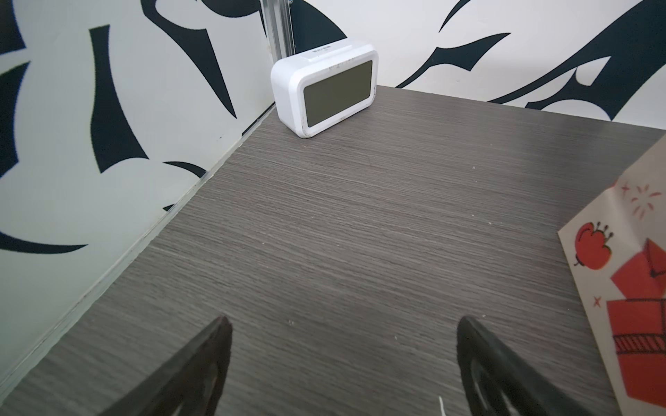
**Question:** To be at the white digital clock at (x=324, y=80), must the paper bag at (x=614, y=239) go farther from the camera or closer to it?
**Answer:** farther

**Question:** Horizontally in the photo, is the path from the white digital clock at (x=324, y=80) to the paper bag at (x=614, y=239) to the right or to the left?
**Answer:** right

**Question:** In the camera image, is the paper bag at (x=614, y=239) up or down from the white digital clock at (x=324, y=80)?
**Answer:** down

